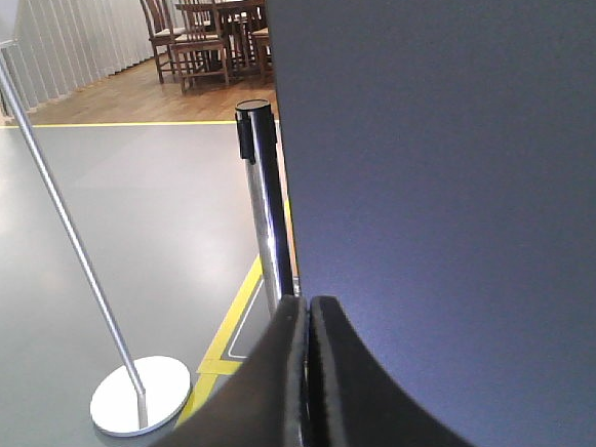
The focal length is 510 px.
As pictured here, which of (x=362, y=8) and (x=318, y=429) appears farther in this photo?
(x=362, y=8)

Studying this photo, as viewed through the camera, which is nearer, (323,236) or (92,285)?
(323,236)

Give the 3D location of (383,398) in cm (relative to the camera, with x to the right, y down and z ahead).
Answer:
(1.3, 2.6, 7.6)

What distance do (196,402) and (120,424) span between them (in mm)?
201

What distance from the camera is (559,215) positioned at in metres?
0.44

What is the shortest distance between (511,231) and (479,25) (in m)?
0.18

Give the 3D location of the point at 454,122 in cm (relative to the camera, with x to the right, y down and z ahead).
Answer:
(13.1, -8.5, 41.8)

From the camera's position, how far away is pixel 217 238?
2239 mm

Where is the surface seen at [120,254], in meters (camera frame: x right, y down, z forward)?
(-0.772, 0.136, 2.227)

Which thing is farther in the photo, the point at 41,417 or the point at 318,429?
the point at 41,417

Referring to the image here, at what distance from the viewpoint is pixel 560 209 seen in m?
0.43

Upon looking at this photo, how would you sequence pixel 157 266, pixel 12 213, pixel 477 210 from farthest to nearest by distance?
pixel 12 213 → pixel 157 266 → pixel 477 210

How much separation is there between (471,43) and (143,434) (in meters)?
1.29

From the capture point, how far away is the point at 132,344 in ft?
5.51

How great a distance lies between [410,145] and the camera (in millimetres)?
436

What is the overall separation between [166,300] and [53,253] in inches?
30.52

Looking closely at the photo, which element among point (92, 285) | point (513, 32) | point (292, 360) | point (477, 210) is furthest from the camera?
point (92, 285)

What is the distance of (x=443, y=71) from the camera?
1.311 ft

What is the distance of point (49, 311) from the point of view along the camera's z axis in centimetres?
192.2

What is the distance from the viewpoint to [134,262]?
214.8 centimetres

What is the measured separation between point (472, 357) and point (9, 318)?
1873 millimetres

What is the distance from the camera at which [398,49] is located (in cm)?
40.0

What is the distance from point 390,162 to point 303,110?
91 mm
